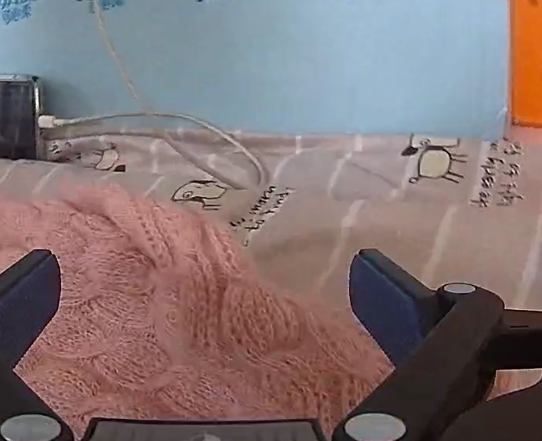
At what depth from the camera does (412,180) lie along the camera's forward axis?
1.131ft

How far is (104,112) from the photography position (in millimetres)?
439

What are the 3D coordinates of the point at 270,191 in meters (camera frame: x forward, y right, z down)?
(0.322, 0.000, -0.016)

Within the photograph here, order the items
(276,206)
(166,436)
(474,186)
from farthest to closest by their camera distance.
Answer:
1. (474,186)
2. (276,206)
3. (166,436)

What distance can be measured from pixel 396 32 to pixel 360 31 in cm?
2.5

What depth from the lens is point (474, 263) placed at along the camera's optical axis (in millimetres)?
256

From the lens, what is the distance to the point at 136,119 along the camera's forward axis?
0.43 m

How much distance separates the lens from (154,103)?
1.446ft

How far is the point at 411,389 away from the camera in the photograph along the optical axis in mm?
70

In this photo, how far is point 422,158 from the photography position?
368mm

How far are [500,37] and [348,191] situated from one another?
17.1 centimetres

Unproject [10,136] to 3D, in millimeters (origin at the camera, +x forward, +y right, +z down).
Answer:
(423, -203, -62)

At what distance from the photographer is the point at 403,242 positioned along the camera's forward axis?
270 millimetres

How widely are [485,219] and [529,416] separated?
21.8 centimetres

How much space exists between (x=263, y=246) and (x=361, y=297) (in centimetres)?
15.5

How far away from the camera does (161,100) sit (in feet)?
1.44

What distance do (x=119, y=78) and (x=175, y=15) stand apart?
7.1 centimetres

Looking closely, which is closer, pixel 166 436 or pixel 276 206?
pixel 166 436

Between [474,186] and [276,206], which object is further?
[474,186]

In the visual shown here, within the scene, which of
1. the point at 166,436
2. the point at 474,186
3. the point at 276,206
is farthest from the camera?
the point at 474,186

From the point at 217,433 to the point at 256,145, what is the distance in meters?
0.35

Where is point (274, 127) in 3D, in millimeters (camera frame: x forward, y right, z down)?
(429, 3, -68)
